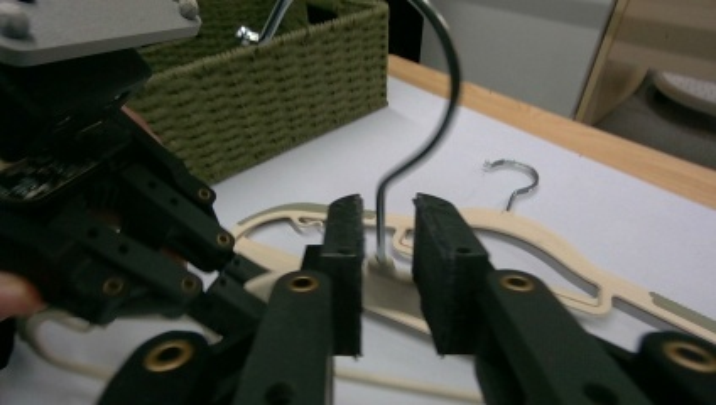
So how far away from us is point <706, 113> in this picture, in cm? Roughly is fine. Roughly 149 centimeters from the viewpoint.
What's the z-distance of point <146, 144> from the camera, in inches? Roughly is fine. The camera is 6 inches from point <146, 144>.
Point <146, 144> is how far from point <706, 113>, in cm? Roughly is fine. About 204 centimeters apart.
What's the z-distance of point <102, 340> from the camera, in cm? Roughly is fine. 26 centimeters or so.
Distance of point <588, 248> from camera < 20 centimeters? no
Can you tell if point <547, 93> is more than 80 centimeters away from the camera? yes
